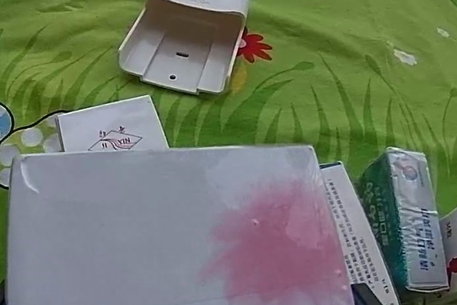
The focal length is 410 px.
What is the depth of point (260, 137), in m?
0.212
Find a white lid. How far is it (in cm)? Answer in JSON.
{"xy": [184, 38], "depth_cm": 23.9}
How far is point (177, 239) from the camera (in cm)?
9.9
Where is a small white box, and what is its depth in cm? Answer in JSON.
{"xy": [362, 255], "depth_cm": 14.9}
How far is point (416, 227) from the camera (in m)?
0.157
